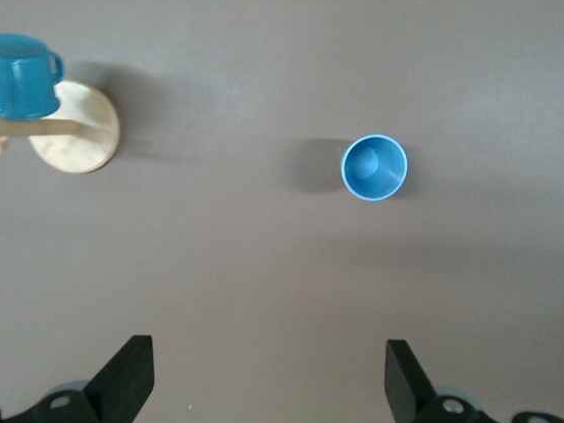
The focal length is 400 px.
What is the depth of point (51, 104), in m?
0.453
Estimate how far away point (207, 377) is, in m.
0.650
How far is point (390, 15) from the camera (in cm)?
54.0
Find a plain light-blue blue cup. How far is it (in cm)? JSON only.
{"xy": [374, 162], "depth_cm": 57.2}
